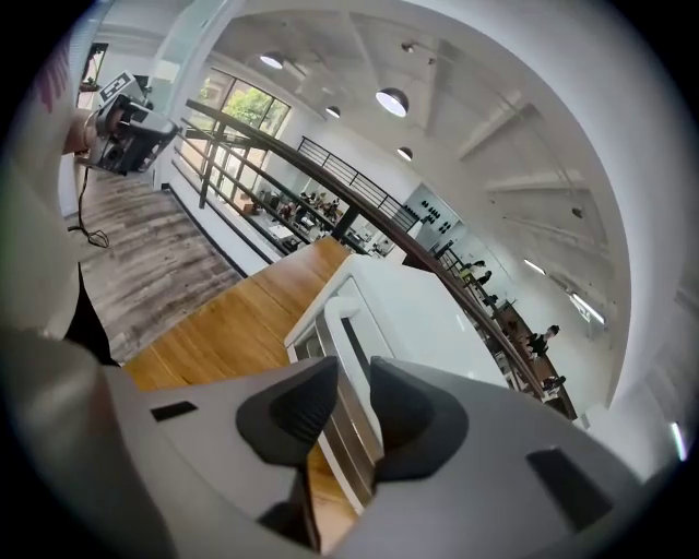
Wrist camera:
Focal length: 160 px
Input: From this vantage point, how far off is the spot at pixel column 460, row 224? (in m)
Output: 5.22 meters.
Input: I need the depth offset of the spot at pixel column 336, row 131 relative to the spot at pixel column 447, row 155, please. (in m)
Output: 0.83 meters.
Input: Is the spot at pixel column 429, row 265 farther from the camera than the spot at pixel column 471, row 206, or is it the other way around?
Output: The spot at pixel column 471, row 206.
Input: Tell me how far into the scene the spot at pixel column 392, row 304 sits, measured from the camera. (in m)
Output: 0.16 meters.
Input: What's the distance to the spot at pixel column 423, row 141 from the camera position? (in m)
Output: 3.98 meters.
